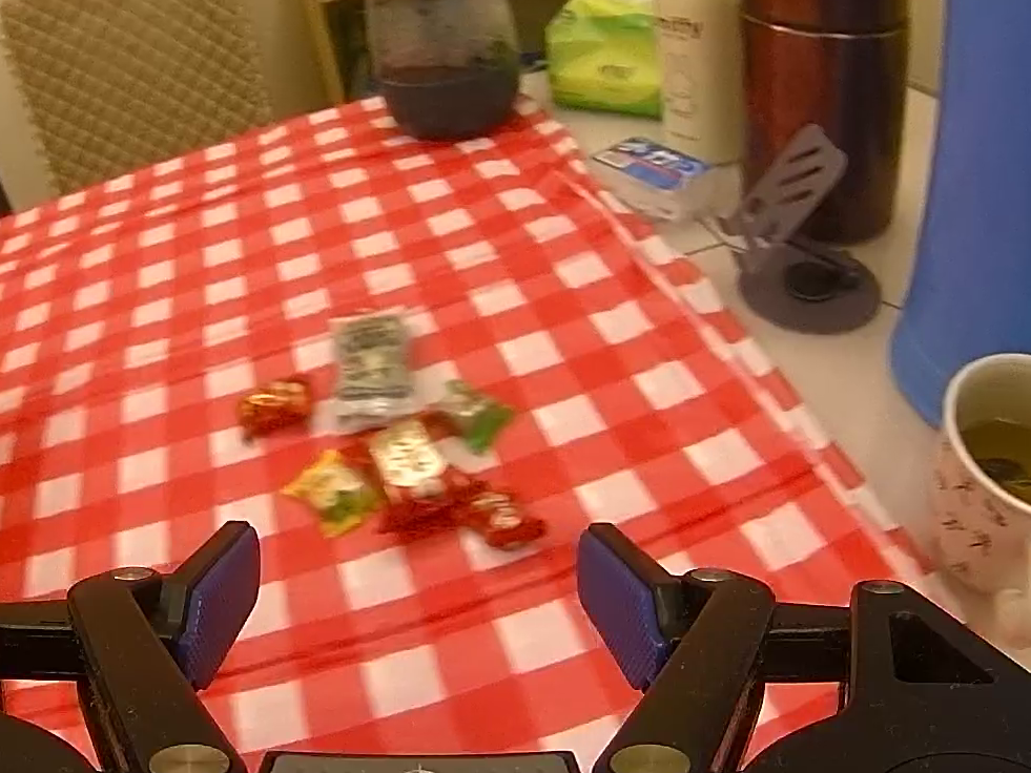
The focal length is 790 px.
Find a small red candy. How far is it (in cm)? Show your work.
Pixel: (274, 406)
Endpoints: (236, 417), (316, 397)
Size in pixels = sqrt((316 - 236)^2 + (417 - 397)^2) = 82 px
True size ≈ 4.5 cm
Depth = focal length * true size / size in pixels = 790 * 4.5 / 82 = 43.4 cm
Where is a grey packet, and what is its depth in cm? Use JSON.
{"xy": [371, 359], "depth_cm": 42.1}
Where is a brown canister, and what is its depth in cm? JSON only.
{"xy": [821, 65], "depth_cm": 39.9}
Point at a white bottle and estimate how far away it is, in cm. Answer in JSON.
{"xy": [695, 34], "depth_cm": 50.1}
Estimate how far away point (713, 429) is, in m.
0.359
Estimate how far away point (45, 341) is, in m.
0.546
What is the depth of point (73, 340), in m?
0.539
